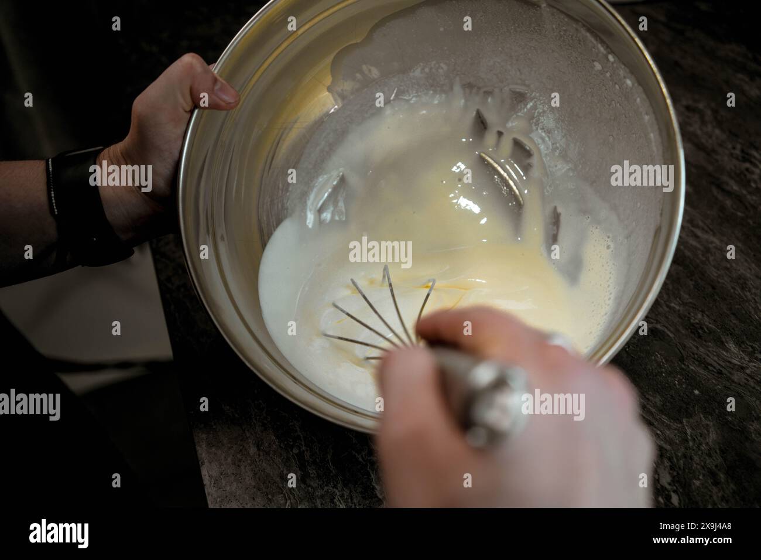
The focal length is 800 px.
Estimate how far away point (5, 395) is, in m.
0.562
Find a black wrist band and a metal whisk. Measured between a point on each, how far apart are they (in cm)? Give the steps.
Black wrist band: at (81, 212), depth ≈ 54.9 cm
Metal whisk: at (459, 377), depth ≈ 36.4 cm
Gap across the image ≈ 25.7 cm
Depth gap = 54.9 - 36.4 = 18.5 cm
Distance = √(gap across the image² + depth gap²) = √(25.7² + 18.5²) = 31.7 cm
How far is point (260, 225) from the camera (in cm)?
52.9
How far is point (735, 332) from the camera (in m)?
0.545
